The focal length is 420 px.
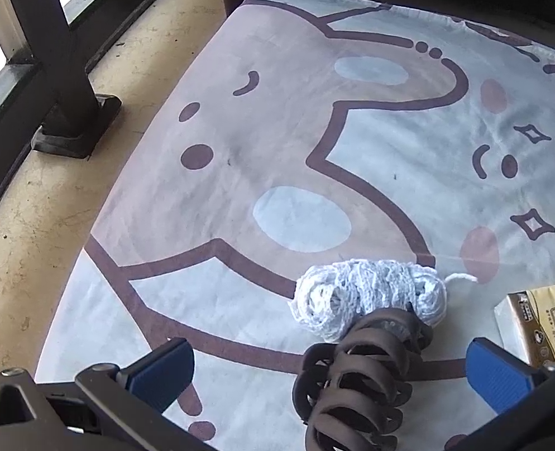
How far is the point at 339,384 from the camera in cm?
17.3

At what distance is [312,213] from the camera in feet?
0.892

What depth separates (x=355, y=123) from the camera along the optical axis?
0.312 metres

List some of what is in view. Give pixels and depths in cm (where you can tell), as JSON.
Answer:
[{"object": "black window railing", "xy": [47, 5]}, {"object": "cartoon mat", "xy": [388, 150], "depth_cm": 29.6}]

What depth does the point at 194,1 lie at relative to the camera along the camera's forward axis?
0.529 meters

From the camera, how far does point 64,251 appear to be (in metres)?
0.329

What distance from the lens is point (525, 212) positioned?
265 millimetres

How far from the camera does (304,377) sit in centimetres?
18.4

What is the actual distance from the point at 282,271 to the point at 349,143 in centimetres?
11.3

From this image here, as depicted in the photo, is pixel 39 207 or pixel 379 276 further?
pixel 39 207

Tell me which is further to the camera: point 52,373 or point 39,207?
point 39,207

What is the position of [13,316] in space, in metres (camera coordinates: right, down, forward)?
(-0.228, 0.073, 0.299)

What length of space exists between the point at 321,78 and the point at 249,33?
0.336 feet

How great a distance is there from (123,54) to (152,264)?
338 mm

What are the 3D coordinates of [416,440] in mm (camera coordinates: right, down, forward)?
(73, 117, 195)

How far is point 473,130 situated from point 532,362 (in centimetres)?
19.6

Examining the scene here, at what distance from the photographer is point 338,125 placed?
1.020 ft

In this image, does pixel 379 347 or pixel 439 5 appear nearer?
pixel 379 347
